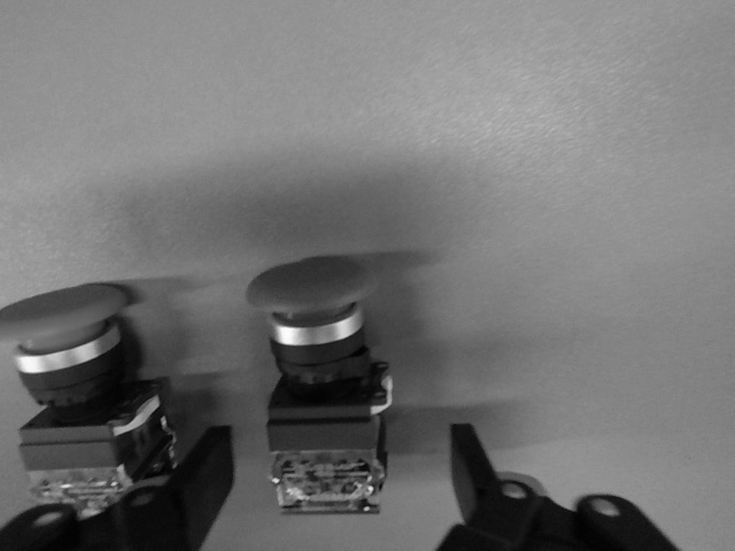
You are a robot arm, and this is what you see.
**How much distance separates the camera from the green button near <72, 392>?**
13.8 centimeters from the camera.

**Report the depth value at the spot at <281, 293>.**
Maybe 12.6 centimeters.

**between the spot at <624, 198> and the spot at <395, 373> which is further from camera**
The farther one is the spot at <395, 373>.

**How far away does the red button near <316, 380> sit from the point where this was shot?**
Roughly 13.4 centimeters from the viewpoint.

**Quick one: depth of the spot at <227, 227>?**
Maybe 14.9 centimeters.

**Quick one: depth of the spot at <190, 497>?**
Its depth is about 11.8 centimeters.

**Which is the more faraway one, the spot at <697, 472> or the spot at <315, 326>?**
The spot at <697, 472>, I'd say.

